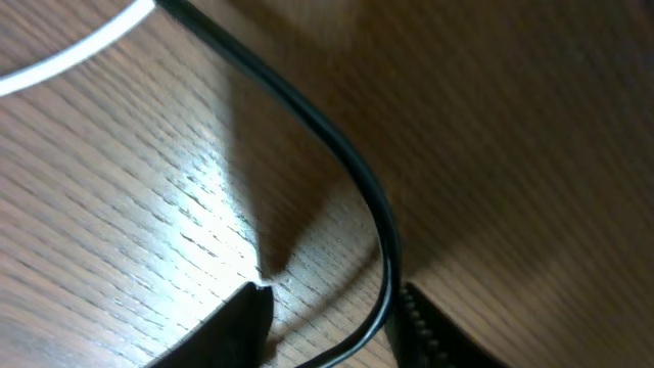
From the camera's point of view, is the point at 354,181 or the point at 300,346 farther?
the point at 300,346

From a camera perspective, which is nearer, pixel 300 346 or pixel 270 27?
pixel 270 27

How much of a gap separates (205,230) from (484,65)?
0.087 metres

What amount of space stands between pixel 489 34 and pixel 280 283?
9.0 cm

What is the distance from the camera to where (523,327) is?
11.5 centimetres

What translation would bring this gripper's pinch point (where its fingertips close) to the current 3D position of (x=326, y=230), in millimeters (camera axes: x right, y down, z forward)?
(0, -20, 3)

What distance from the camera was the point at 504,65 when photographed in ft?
0.268

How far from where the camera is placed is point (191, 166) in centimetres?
8.9

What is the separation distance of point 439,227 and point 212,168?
0.067m

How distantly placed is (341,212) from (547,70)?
6.4 centimetres

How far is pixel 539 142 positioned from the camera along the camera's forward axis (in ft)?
0.294

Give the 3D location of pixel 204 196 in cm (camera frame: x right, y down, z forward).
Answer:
(-3.5, 0.3, 9.3)

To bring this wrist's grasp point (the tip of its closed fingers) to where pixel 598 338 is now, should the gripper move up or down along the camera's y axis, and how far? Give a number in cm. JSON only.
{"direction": "down", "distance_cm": 2.2}

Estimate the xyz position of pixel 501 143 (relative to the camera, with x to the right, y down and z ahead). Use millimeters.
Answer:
(46, -11, 89)

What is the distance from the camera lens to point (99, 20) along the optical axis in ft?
0.247

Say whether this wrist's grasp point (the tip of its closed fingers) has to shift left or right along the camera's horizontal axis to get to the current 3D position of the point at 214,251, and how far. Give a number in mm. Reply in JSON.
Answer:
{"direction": "left", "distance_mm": 34}

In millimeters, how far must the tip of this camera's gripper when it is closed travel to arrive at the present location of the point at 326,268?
11

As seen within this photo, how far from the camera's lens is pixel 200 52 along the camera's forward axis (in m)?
0.079

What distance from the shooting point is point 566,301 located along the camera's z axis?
0.111 m

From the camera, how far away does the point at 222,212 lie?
3.73 inches

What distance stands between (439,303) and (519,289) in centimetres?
2.6

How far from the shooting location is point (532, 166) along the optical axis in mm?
92

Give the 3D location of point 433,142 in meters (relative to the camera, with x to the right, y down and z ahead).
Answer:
(0.028, -0.011, 0.089)

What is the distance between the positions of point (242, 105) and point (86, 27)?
39mm

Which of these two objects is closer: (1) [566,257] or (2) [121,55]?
(2) [121,55]
